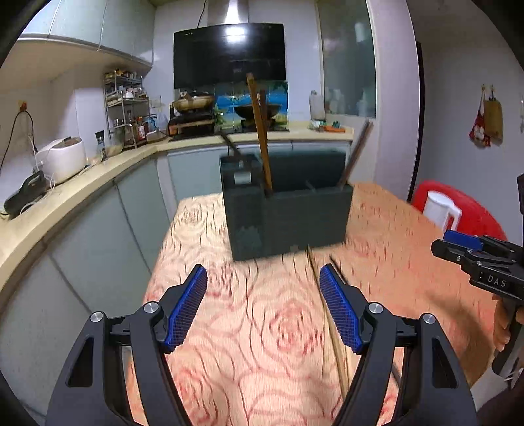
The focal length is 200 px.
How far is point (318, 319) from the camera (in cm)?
22.6
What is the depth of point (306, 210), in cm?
30.2
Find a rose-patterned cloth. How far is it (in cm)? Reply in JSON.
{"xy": [262, 355], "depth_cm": 18.8}
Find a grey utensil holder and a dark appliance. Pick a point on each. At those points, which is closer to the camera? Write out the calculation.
Grey utensil holder: at (306, 210), depth ≈ 30.3 cm
Dark appliance: at (215, 53), depth ≈ 109.1 cm
Compare the depths: 30.3 < 109.1
Closer: grey utensil holder
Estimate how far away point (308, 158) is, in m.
0.307
